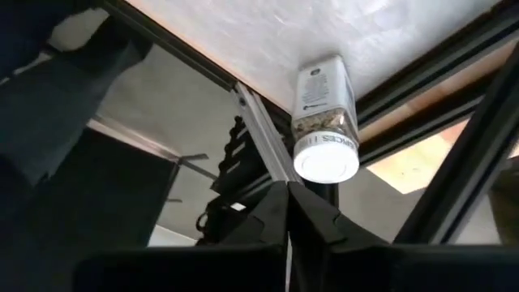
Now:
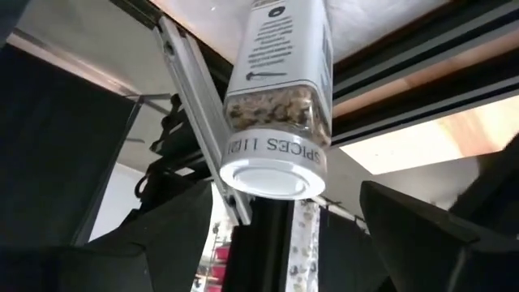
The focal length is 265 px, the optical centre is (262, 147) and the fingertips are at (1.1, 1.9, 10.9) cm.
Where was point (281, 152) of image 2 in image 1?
[331, 141]
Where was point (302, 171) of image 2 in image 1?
[344, 152]
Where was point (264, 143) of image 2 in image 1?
[321, 138]
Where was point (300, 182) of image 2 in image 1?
[343, 163]
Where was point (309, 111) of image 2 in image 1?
[343, 121]
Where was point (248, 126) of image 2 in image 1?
[308, 133]
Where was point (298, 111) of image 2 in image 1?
[337, 122]
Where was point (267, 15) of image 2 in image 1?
[309, 74]
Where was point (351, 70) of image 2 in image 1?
[368, 103]
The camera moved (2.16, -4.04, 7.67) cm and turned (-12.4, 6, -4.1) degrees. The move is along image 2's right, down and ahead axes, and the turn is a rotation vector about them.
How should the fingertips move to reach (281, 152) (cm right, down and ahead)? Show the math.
Same point in image 1: (331, 141)
Lens distortion: small
Corrected for the turn = (331, 141) rotated by (12.4, -6, 4.1) degrees = (306, 87)
Shift in y = 87 - 152 = -65 px
Pixels from centre = 87 - 147 = -60 px
Depth = (focal length · move down - pixels from centre · move ahead) / shift = (265 · (-4.04) - (-60) · 7.67) / (-65) = (-1070.6 - (-460.2)) / (-65) = -610.4 / (-65) = 9.4 cm
Right of the camera = (x - centre x) · depth / focal length = (281 - 262) · 9.4 / 265 = 0.7 cm
Down from the camera = (y - centre y) · depth / focal length = (152 - 147) · 9.4 / 265 = 0.2 cm
Offset = (right, down, depth) - fingertips = (0.7, 0.2, 9.4) - (1.1, 1.9, 10.9) = (-0.4, -1.7, -1.5) cm
Between the fingers? no
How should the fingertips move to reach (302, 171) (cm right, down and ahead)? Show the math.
Same point in image 1: (344, 152)
Lens distortion: small
Corrected for the turn = (344, 152) rotated by (12.4, -6, 4.1) degrees = (317, 99)
Shift in y = 99 - 171 = -72 px
Pixels from centre = 99 - 147 = -48 px
Depth = (focal length · move down - pixels from centre · move ahead) / shift = (265 · (-4.04) - (-48) · 7.67) / (-72) = (-1070.6 - (-368.16)) / (-72) = -702.44 / (-72) = 9.8 cm
Right of the camera = (x - centre x) · depth / focal length = (302 - 262) · 9.8 / 265 = 1.5 cm
Down from the camera = (y - centre y) · depth / focal length = (171 - 147) · 9.8 / 265 = 0.9 cm
Offset = (right, down, depth) - fingertips = (1.5, 0.9, 9.8) - (1.1, 1.9, 10.9) = (0.4, -1.0, -1.1) cm
Between the fingers? maybe
